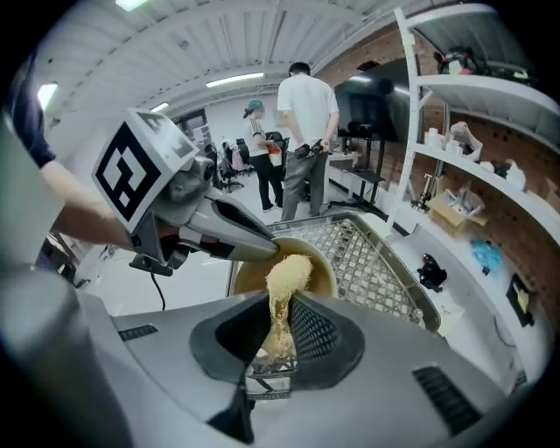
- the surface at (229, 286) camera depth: 39.2 cm
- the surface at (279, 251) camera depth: 15.9 cm
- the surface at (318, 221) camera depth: 62.4 cm
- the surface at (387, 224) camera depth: 88.5 cm
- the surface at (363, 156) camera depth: 155.2 cm
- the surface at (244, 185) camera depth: 308.0 cm
